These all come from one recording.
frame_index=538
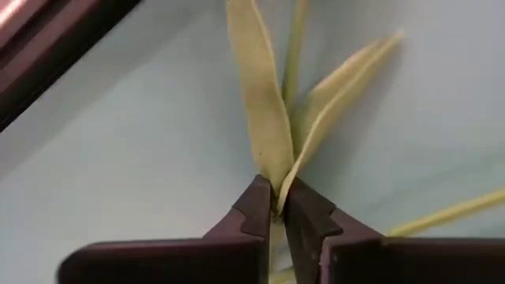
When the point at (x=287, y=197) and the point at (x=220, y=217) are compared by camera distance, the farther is the point at (x=220, y=217).
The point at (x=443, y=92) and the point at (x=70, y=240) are eight inches apart.
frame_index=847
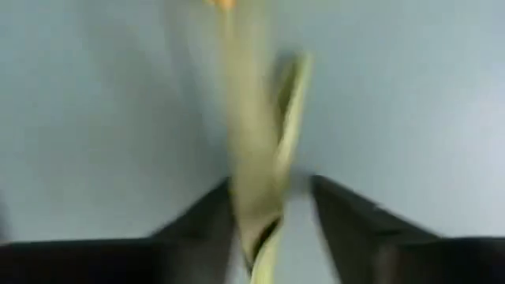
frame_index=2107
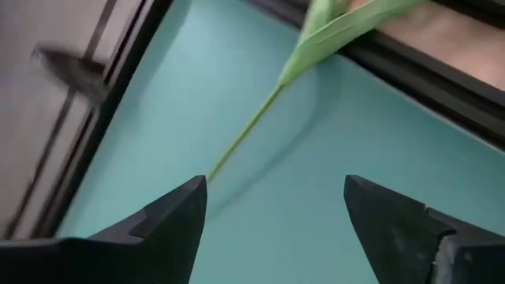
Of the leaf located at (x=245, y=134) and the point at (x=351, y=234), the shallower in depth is the point at (x=351, y=234).
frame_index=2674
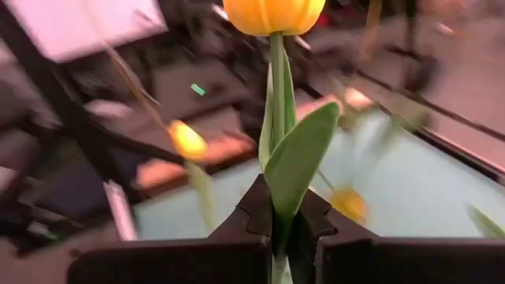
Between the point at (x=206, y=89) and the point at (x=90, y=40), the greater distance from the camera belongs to the point at (x=90, y=40).
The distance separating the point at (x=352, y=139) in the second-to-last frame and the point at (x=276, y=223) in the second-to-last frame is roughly three inches.
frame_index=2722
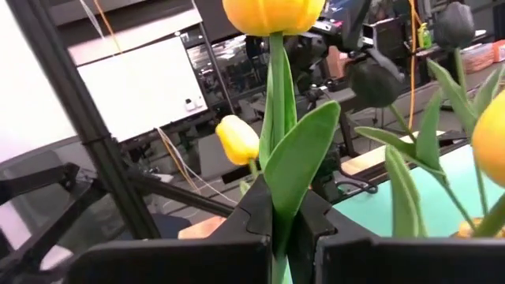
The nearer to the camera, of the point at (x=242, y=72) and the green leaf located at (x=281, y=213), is the green leaf located at (x=281, y=213).
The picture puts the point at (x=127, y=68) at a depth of one hundred eight inches.
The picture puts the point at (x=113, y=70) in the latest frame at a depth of one hundred seven inches.
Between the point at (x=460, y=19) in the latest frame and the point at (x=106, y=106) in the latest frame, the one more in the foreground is the point at (x=460, y=19) in the latest frame.
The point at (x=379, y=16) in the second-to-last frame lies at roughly one hundred forty inches from the camera.
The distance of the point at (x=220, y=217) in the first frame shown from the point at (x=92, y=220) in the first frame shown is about three inches.
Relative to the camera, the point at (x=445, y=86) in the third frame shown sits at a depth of six inches.
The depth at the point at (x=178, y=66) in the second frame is four inches.
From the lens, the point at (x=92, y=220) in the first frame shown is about five inches away.
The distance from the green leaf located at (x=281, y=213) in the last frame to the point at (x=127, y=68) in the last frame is one hundred twenty-three inches.
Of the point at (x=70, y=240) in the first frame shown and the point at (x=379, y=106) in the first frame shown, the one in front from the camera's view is the point at (x=379, y=106) in the first frame shown.
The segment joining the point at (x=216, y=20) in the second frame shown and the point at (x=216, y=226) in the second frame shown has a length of three inches.
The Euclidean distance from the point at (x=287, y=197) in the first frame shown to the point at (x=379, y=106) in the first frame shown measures two inches.
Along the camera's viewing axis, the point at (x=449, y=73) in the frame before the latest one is one hundred inches out.
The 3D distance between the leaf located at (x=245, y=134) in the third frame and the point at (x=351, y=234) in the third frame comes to four inches.
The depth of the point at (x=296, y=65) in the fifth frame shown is fifteen inches.
